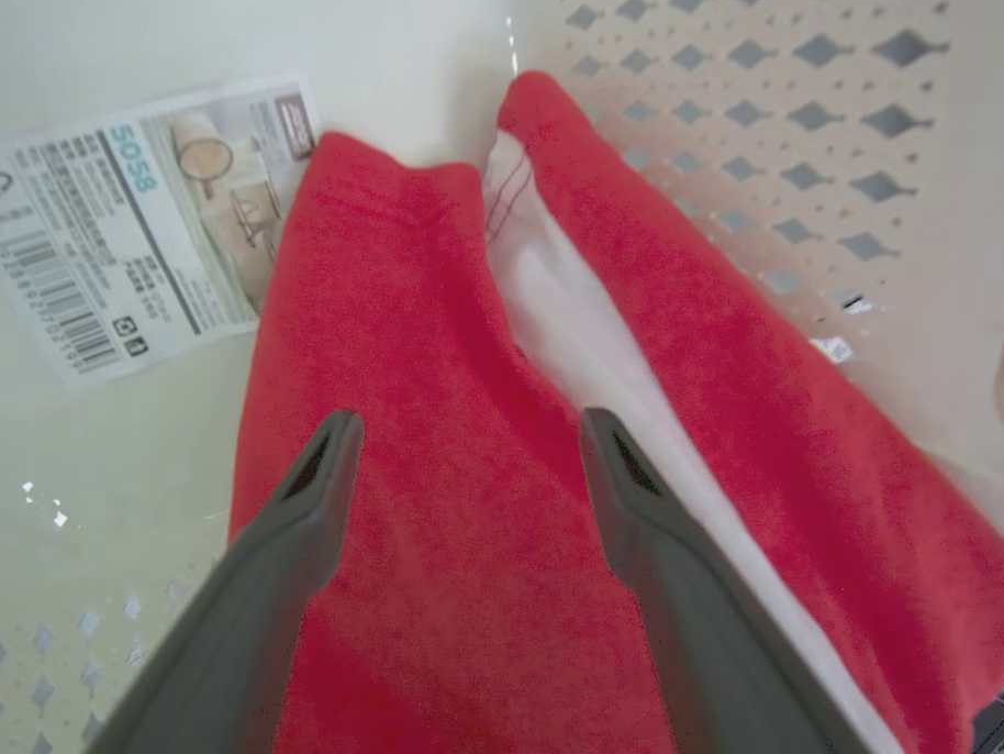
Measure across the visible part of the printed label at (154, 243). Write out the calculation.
True size ≈ 6.3 cm
Endpoints: (119, 112), (183, 351)
Size in the image = √((183 − 119)² + (351 − 112)²) = 247 px
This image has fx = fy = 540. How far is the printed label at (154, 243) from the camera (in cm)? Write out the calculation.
Depth = focal length × true size ÷ size in the image = 540 × 6.3 ÷ 247 = 13.8 cm
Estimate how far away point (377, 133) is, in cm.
15.8
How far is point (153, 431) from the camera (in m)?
0.162
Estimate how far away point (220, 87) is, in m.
0.136
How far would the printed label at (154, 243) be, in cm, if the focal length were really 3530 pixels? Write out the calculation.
Depth = focal length × true size ÷ size in the image = 3530 × 6.3 ÷ 247 = 90.0 cm
